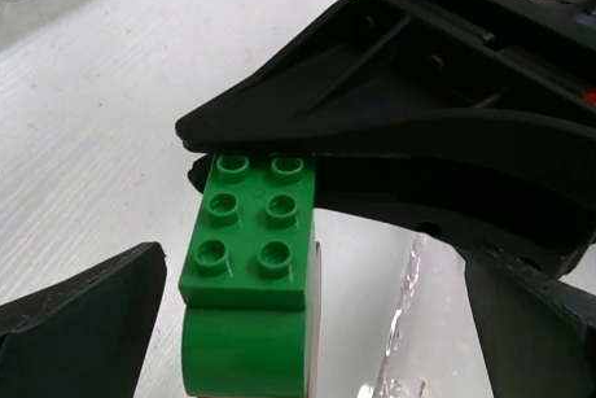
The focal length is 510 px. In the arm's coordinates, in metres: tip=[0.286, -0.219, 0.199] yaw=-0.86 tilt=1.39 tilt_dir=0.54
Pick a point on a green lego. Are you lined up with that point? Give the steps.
Green lego: at (248, 256)
Where the gripper would land if it went straight down: (77, 335)
Gap right in the image ≈ -0.028 m (measured parallel to the ground, though from here the point appears right of the landing spot)
Gap up in the image ≈ -0.009 m (measured parallel to the ground, though from here the point appears above the landing spot)
Image right, in the arm's axes = (cos(yaw), sin(yaw)) = (cos(-0.86), sin(-0.86)) = (0.652, -0.758)
Image up, in the arm's axes = (-sin(yaw), cos(yaw)) = (0.758, 0.652)
Move = gap right × image right + gap up × image up = -0.028 × (0.652, -0.758) + (-0.009) × (0.758, 0.652) = (-0.025, 0.015) m
New position = tip + move = (0.286, -0.219) + (-0.025, 0.015) = (0.261, -0.204) m
Distance to move = √((-0.025)² + 0.015²) = 0.029 m
Lined up (within 0.02 m)? 0.029 ≥ 0.02, so no
